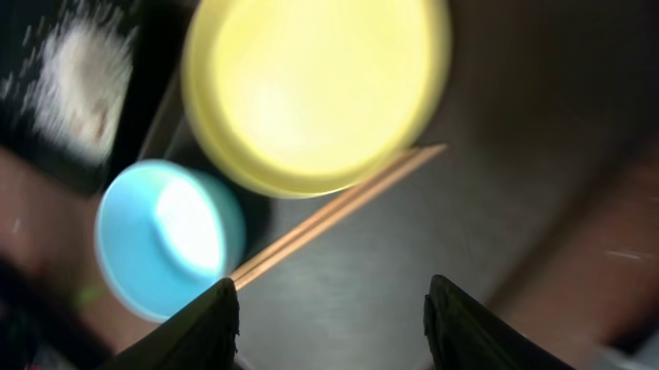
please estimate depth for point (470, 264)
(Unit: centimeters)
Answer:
22.2 centimeters
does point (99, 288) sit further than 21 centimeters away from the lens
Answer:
yes
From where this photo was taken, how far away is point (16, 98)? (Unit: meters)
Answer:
0.350 meters
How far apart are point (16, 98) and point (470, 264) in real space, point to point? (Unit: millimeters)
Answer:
464 millimeters
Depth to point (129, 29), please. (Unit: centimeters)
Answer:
29.4 centimeters
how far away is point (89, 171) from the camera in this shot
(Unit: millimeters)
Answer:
316 millimeters
